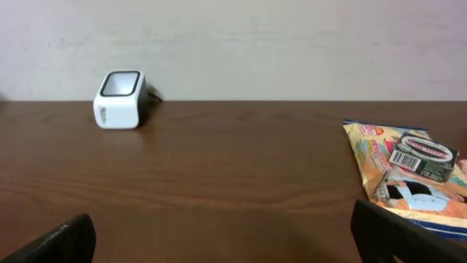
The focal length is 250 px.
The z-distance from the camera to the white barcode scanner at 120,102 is 19 in.
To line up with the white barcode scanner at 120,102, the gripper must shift left.
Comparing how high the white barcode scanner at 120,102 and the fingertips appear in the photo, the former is higher.
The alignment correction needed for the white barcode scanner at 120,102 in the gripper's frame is 7 in to the left and 3 in down.
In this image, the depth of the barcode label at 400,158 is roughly 13 in.
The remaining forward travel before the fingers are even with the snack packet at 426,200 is 6 in.
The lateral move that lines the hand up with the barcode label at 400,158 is 9 in to the right.
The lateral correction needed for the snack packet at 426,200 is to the right.
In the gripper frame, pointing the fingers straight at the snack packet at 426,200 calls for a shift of 9 in to the right and 4 in down.
